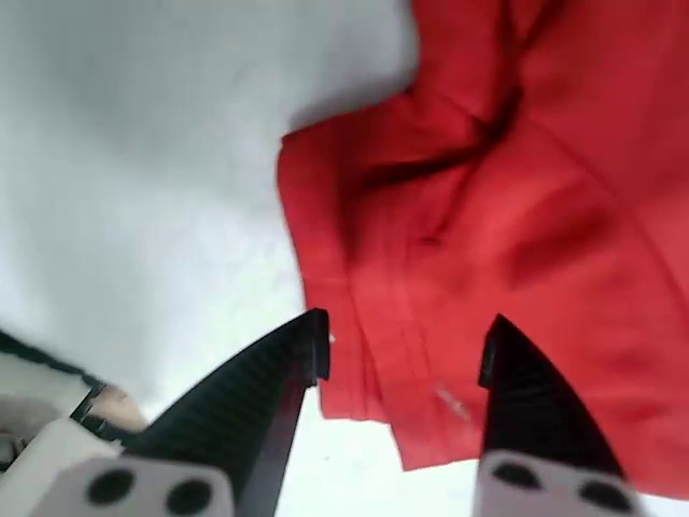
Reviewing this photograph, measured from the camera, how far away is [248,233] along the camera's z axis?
0.493 ft

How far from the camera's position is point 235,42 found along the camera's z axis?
0.388 ft

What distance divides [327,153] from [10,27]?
3.63 inches

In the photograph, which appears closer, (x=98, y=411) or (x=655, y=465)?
(x=655, y=465)

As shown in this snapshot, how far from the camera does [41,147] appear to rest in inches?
5.88

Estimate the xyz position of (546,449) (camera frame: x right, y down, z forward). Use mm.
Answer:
(31, 31, 80)

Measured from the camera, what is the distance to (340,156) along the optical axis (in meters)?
0.128

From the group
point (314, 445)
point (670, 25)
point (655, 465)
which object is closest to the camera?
point (670, 25)

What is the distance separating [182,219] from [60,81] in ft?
0.162

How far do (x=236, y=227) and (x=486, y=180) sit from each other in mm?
76

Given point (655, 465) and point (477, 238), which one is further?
point (655, 465)

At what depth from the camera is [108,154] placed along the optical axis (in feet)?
0.477

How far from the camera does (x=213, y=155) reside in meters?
0.137

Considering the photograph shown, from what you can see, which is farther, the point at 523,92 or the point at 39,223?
the point at 39,223

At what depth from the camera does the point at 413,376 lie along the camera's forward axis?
16.7 centimetres

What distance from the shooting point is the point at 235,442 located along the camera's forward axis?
86 mm

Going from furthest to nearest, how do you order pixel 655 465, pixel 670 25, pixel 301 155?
pixel 655 465, pixel 301 155, pixel 670 25

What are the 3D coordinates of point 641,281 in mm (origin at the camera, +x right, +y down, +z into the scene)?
(76, 6, 130)

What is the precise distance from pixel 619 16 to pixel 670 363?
9.9 cm

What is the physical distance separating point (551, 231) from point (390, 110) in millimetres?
53

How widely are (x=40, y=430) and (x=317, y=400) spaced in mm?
130

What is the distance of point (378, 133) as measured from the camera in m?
0.123

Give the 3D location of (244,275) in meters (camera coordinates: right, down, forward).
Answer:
(-0.037, 0.005, 0.160)
